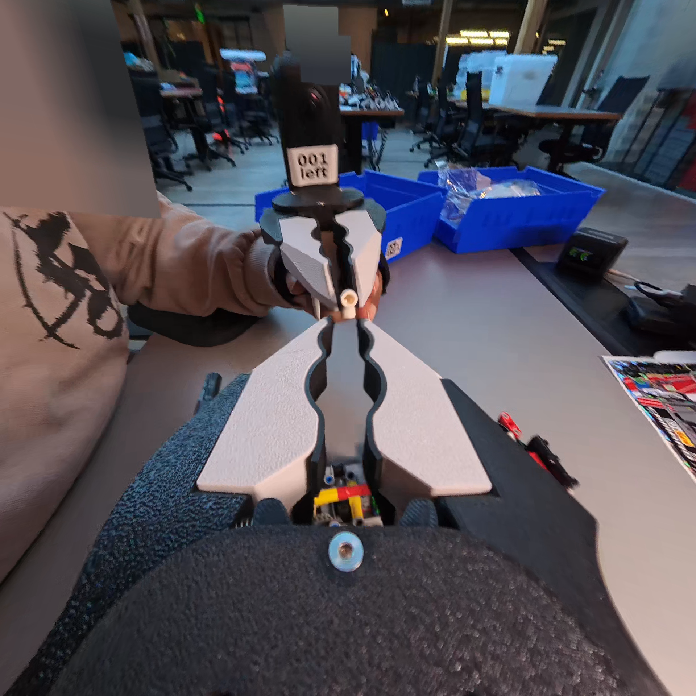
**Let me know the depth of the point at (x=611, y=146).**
About 436.6 cm.

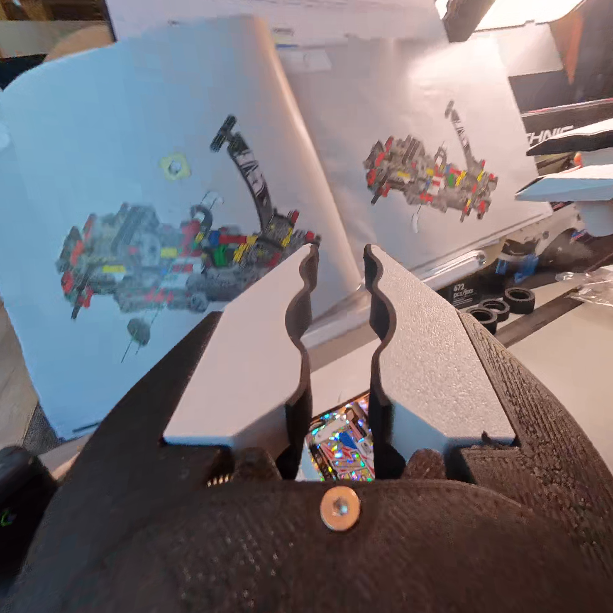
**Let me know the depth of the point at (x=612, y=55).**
About 42.1 cm.

